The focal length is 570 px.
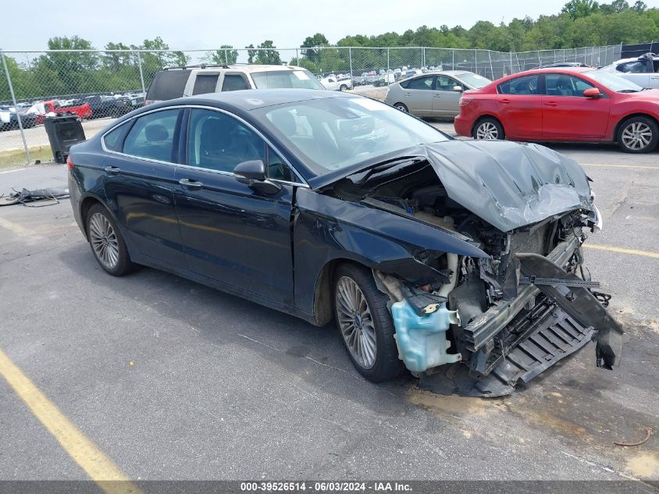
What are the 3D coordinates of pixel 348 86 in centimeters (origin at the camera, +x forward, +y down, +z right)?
(2283, -650, 77)

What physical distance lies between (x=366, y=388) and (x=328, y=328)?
92 centimetres

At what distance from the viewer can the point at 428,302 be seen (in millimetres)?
3183

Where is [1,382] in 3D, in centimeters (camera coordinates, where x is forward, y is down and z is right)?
(397, 95, -230)

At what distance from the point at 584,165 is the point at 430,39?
71.6 meters

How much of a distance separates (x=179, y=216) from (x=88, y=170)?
156cm

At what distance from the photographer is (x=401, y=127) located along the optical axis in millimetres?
4746

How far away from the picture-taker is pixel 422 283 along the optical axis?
3.25 m

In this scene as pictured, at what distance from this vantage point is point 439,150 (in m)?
3.83

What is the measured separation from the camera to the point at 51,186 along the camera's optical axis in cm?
1057

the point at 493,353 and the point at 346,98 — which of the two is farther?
the point at 346,98

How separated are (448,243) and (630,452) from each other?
54.9 inches

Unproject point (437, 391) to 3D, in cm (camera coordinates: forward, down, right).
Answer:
(338, 86, 65)

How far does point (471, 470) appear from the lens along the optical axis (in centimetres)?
282

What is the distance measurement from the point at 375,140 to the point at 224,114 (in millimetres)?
1199

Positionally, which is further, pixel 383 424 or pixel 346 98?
pixel 346 98

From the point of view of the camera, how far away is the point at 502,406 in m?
3.30

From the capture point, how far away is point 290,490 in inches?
109

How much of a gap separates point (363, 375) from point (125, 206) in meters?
2.92

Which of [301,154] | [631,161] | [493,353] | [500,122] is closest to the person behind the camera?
[493,353]

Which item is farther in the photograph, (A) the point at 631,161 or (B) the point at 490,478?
(A) the point at 631,161

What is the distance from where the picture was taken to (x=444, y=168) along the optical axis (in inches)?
136

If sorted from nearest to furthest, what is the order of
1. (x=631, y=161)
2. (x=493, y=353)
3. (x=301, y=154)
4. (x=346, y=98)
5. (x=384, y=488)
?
(x=384, y=488)
(x=493, y=353)
(x=301, y=154)
(x=346, y=98)
(x=631, y=161)
